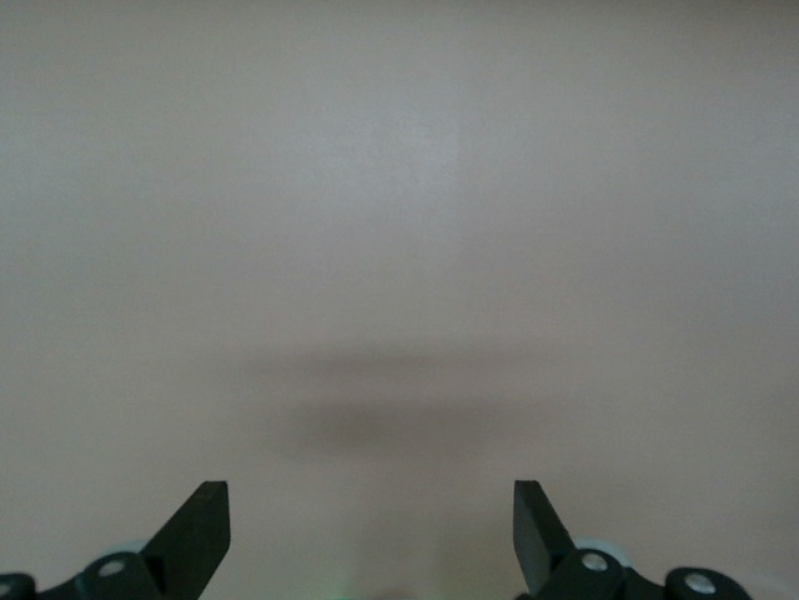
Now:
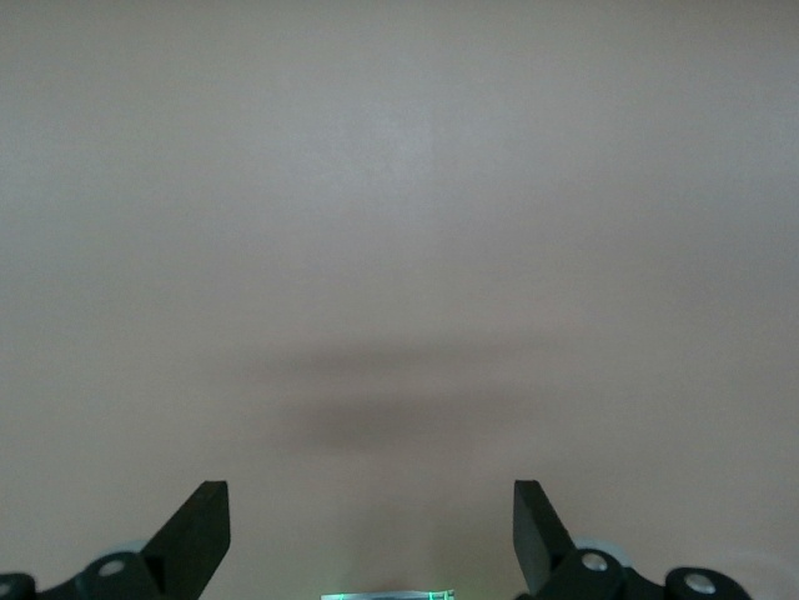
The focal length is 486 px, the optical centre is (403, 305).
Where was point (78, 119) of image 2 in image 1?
[107, 113]
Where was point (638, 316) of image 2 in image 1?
[652, 334]
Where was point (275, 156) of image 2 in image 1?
[301, 160]
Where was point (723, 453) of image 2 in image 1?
[729, 472]
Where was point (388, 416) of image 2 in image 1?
[400, 423]
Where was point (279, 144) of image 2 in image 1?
[306, 147]
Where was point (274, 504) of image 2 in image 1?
[281, 506]
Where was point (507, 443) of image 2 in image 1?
[517, 454]
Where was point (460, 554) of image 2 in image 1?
[464, 563]
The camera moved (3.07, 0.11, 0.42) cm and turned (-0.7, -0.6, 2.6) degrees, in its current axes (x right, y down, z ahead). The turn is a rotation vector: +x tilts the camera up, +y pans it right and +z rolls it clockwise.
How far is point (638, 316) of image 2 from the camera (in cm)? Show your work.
Same point in image 1: (652, 334)
Lens distortion: small
Corrected for the turn = (652, 334) rotated by (0.7, 0.6, -2.6) degrees = (659, 317)
Parallax in x = 659 - 638 = 21 px
Pixels from centre = 659 - 403 = 256 px
Depth = (focal length · move right - pixels from centre · move ahead) / parallax = (486 · 3.07 - 256 · 0.42) / 21 = (1492.02 - 107.52) / 21 = 1384.5 / 21 = 65.9 cm
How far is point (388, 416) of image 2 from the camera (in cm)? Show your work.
Same point in image 1: (400, 423)
Lens distortion: small
Corrected for the turn = (400, 423) rotated by (0.7, 0.6, -2.6) degrees = (410, 417)
Parallax in x = 410 - 388 = 22 px
Pixels from centre = 410 - 403 = 7 px
Depth = (focal length · move right - pixels from centre · move ahead) / parallax = (486 · 3.07 - 7 · 0.42) / 22 = (1492.02 - 2.94) / 22 = 1489.08 / 22 = 67.7 cm
